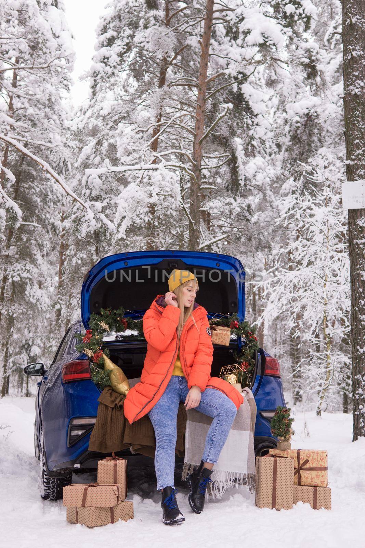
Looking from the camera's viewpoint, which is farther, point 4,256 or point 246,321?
point 4,256

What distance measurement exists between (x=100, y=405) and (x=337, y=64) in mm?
16543

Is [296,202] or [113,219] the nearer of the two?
[296,202]

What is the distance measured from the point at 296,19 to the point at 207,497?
31.9 feet

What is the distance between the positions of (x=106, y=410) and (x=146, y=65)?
12.0m

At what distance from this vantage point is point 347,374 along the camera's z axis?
15.5m

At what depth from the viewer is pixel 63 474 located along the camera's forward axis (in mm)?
3938

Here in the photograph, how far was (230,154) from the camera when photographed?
13086 mm

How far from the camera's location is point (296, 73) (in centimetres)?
1137

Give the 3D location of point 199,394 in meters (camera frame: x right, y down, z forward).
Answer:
(0.13, 0.88, 3.85)

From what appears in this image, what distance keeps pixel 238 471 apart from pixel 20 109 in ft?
49.4

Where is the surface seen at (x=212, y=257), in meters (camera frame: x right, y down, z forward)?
(0.26, -0.15, 4.55)

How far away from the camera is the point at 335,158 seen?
16219 millimetres

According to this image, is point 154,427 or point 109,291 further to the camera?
point 109,291

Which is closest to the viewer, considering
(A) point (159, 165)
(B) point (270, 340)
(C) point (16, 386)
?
(A) point (159, 165)

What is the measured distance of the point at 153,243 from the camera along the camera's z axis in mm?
13773

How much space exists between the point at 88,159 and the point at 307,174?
7.57m

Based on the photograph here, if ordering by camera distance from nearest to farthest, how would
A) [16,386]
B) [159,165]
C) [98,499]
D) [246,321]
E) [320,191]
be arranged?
[98,499], [246,321], [159,165], [320,191], [16,386]

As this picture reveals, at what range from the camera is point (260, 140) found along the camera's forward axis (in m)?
13.7

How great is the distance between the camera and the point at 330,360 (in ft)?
42.3

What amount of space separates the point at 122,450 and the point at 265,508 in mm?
1105

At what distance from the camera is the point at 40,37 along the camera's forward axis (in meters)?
9.74

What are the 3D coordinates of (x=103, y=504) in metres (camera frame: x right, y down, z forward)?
(-0.51, 1.49, 3.38)
